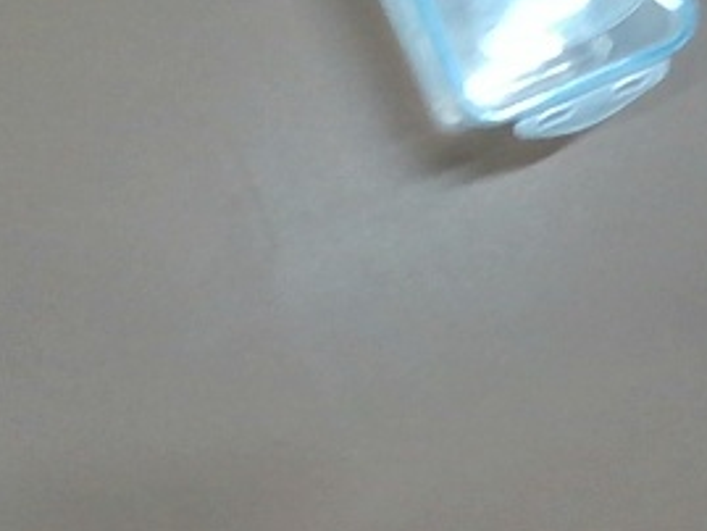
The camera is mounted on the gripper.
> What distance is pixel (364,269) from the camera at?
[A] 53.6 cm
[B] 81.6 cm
[A] 53.6 cm
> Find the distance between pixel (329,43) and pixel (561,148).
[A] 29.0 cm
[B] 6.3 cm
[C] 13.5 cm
[C] 13.5 cm
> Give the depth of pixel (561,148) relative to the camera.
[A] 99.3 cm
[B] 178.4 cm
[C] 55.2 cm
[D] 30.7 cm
[C] 55.2 cm
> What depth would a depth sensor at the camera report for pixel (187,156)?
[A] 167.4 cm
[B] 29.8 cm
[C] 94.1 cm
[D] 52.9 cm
[D] 52.9 cm
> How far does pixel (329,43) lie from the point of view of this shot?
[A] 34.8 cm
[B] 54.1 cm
[B] 54.1 cm
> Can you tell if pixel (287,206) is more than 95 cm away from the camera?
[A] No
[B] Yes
[A] No
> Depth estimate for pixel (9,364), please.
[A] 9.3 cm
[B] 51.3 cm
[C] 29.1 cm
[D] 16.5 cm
[B] 51.3 cm
